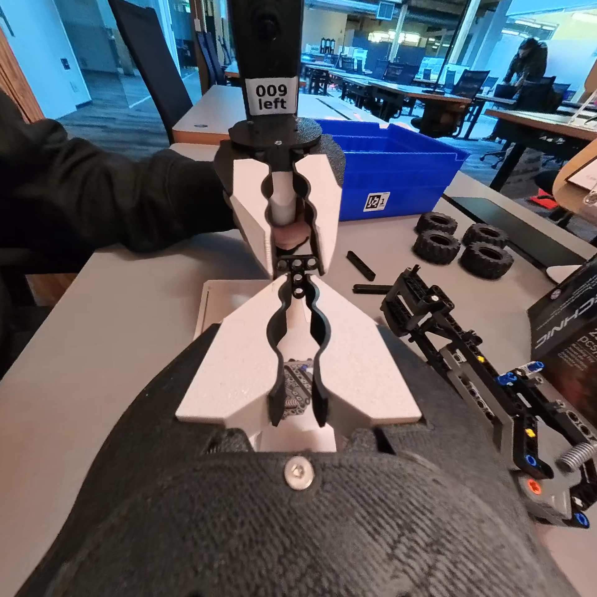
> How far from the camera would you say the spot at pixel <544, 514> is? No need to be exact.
5 inches
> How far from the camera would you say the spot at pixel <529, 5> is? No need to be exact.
175 inches
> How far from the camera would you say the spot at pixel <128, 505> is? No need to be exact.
2 inches
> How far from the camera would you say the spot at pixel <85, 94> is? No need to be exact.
154 inches
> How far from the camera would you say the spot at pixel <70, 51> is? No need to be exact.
139 inches
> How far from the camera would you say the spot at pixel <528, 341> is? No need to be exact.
10 inches
